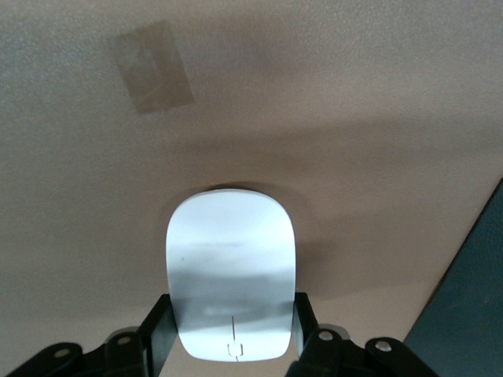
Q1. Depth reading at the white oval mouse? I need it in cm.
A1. about 13.4 cm

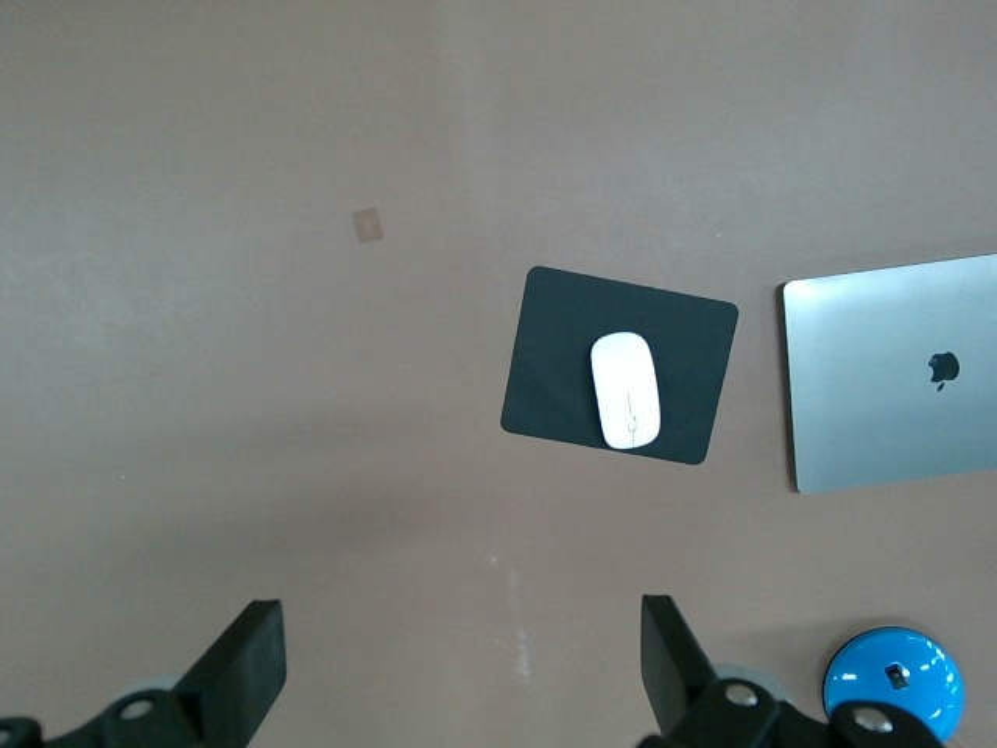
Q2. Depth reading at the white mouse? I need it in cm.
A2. about 57.0 cm

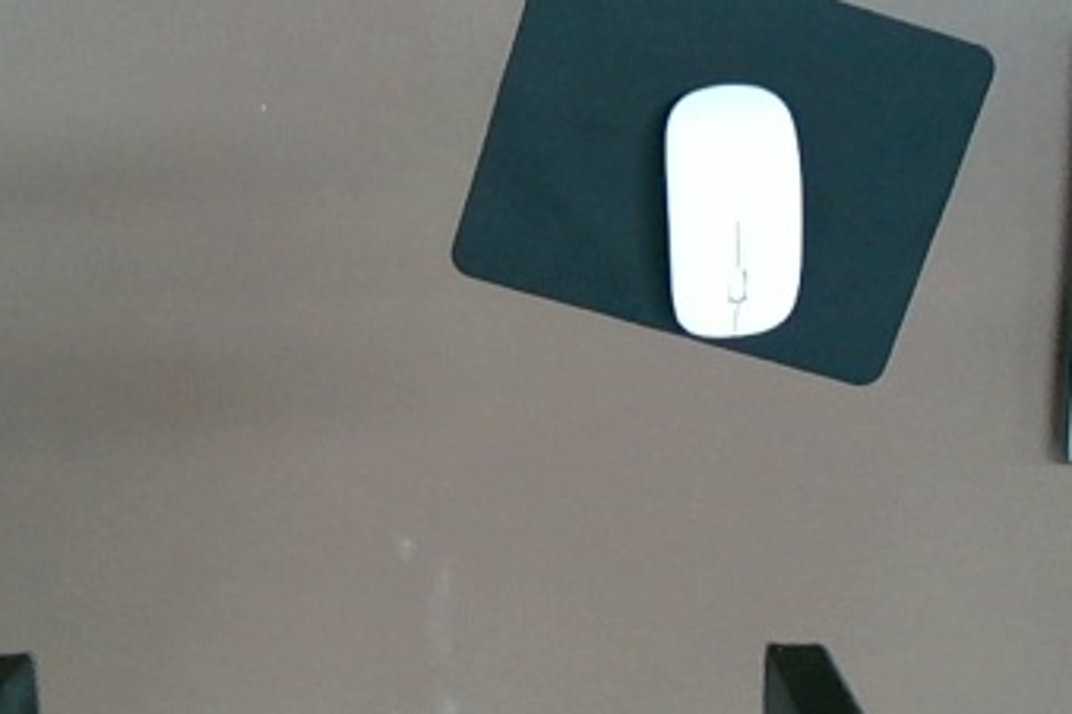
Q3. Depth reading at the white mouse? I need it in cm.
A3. about 52.6 cm

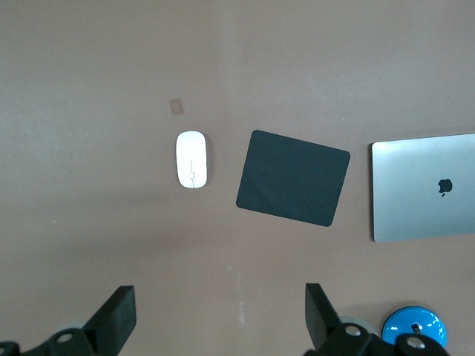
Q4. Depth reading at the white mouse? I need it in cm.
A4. about 56.9 cm

